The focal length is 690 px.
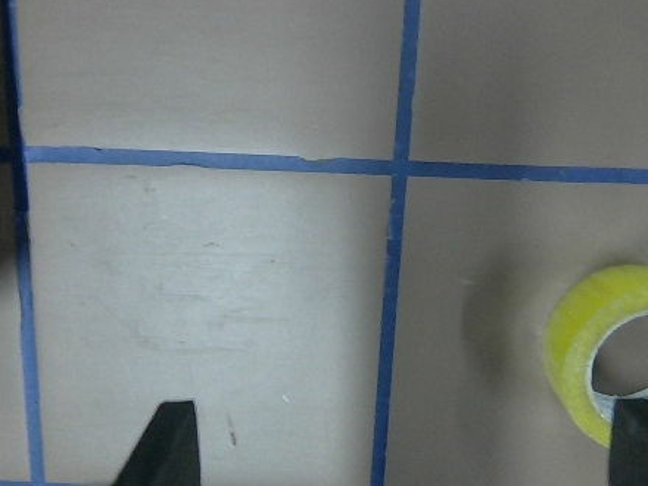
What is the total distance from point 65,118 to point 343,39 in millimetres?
176

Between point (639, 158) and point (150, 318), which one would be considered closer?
point (639, 158)

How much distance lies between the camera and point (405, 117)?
0.418 meters

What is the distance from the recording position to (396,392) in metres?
0.461

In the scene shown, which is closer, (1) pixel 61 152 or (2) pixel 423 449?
(1) pixel 61 152

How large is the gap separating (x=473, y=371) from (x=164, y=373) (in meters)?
0.206

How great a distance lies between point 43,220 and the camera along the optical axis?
0.442m

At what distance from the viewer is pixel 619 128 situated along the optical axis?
1.361ft

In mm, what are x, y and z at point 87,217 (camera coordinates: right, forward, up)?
(-148, 440, 16)

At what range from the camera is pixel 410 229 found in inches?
17.11

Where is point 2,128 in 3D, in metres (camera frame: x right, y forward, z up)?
(-0.196, 0.429, 0.070)

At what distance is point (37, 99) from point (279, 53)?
14.9cm

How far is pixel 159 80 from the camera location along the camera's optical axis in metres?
0.419

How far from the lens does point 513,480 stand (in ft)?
1.557

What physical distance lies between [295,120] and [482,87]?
0.376 feet

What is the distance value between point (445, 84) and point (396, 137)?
0.140 ft

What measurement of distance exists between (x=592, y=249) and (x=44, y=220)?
348 millimetres

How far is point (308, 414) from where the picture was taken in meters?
0.468

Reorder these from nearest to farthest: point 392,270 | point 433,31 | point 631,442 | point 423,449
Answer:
point 631,442 < point 433,31 < point 392,270 < point 423,449

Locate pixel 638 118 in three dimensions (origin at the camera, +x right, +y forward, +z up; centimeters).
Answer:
(19.2, 41.3, 7.6)

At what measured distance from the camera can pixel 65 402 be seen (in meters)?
0.472

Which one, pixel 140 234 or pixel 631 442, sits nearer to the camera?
pixel 631 442

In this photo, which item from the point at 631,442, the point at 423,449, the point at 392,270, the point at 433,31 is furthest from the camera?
the point at 423,449
